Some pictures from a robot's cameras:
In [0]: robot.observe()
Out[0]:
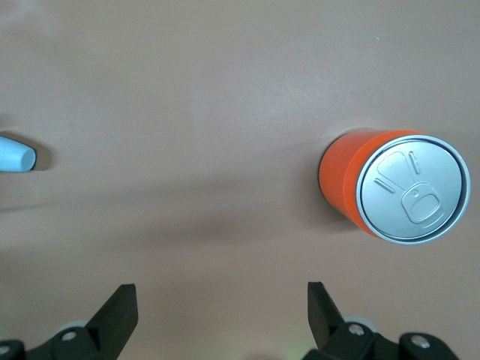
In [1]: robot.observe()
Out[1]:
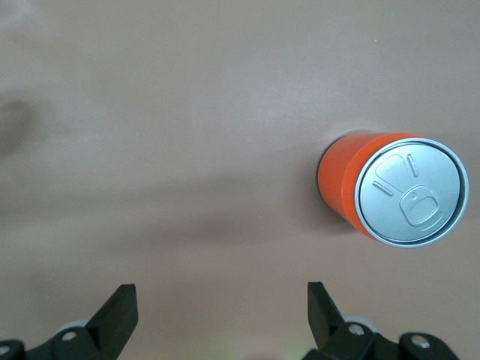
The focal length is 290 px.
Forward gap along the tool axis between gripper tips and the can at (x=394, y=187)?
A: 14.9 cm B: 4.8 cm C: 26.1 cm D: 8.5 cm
C: 26.1 cm
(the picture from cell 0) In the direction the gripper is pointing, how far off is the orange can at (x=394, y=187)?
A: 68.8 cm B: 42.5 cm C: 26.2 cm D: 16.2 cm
C: 26.2 cm
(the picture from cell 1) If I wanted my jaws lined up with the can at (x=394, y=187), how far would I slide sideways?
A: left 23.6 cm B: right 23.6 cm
B: right 23.6 cm
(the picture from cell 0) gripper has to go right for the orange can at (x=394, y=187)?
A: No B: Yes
B: Yes
